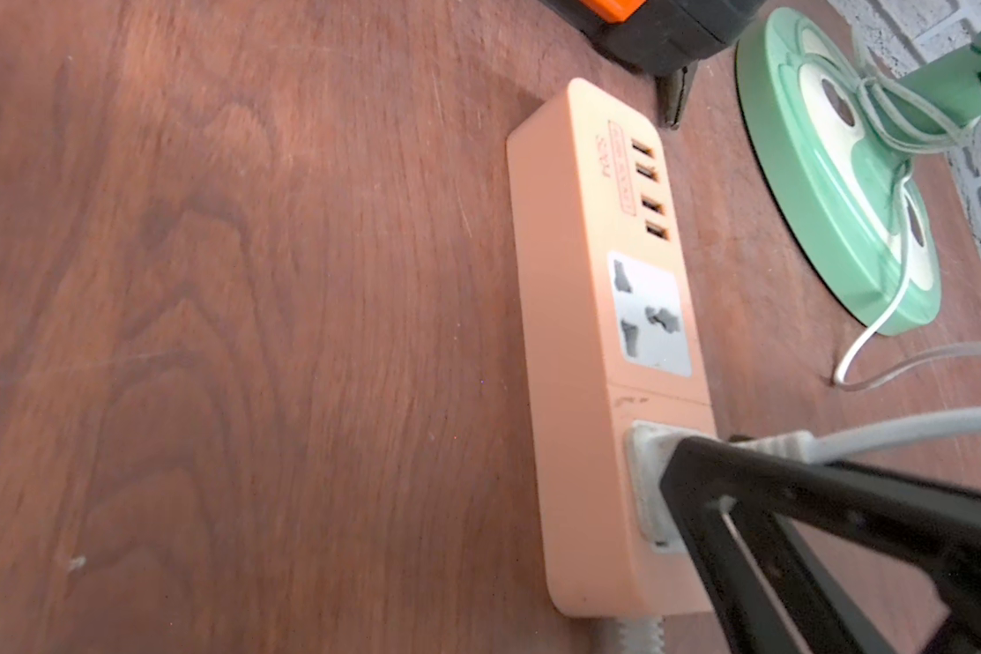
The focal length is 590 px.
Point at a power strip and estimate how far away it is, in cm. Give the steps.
Location: (614, 360)
Endpoints: (591, 85), (641, 615)
Size in pixels = √((641 − 591)² + (615 − 85)²) = 532 px
Real size ≈ 15.0 cm
Depth = focal length × real size ÷ size in pixels = 590 × 15.0 ÷ 532 = 16.6 cm
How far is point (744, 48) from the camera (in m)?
0.350
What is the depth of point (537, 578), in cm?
16.1
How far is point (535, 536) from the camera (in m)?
0.164
